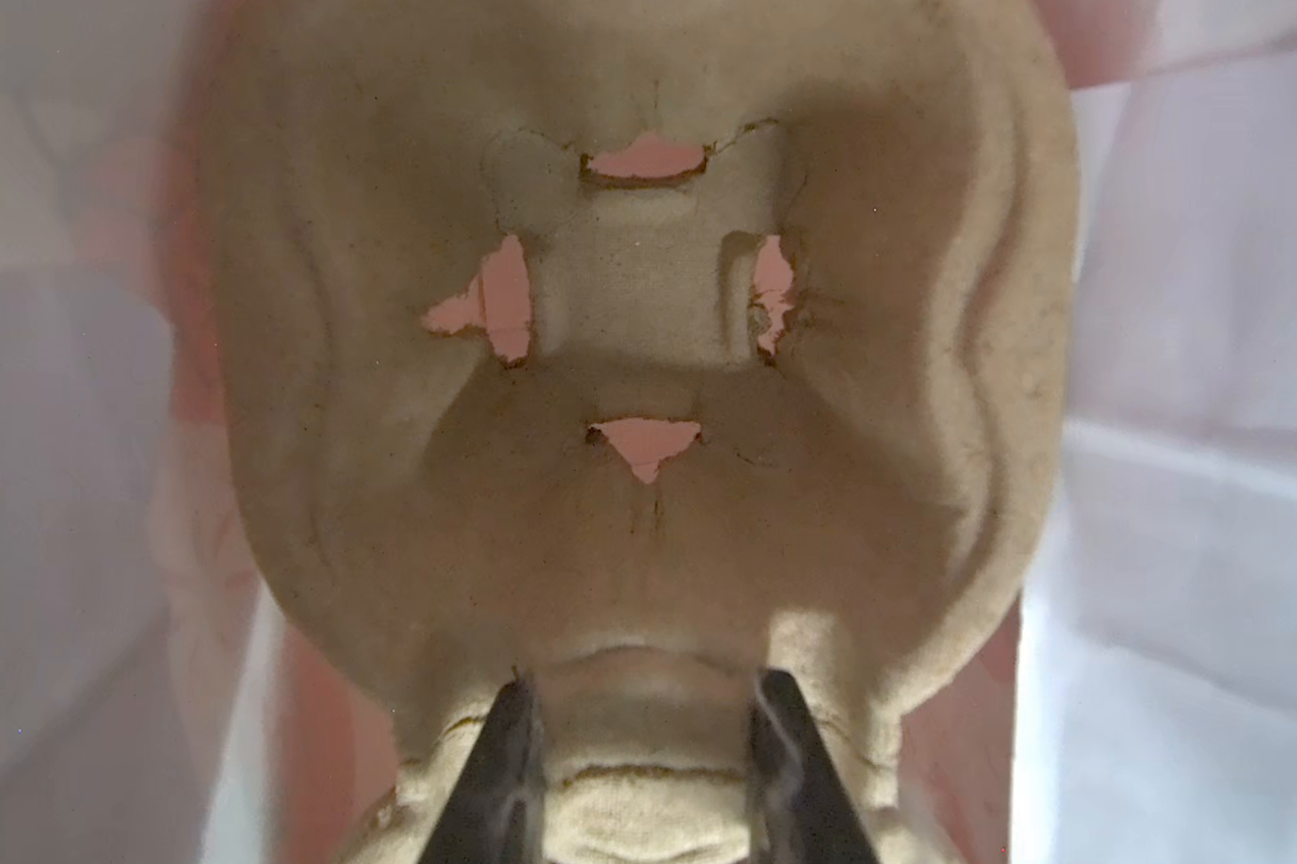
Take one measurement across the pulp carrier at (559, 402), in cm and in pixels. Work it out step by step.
True size ≈ 10.5 cm
Endpoints: (224, 402), (1062, 402)
Apparent size = 1062 − 224 = 838 px
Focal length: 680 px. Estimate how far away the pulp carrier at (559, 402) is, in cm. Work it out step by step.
Depth = focal length × true size ÷ apparent size = 680 × 10.5 ÷ 838 = 8.5 cm
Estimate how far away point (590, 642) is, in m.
0.09
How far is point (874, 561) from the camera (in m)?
0.10
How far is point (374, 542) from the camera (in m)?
0.10
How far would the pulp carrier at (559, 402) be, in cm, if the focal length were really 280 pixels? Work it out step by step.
Depth = focal length × true size ÷ apparent size = 280 × 10.5 ÷ 838 = 3.5 cm
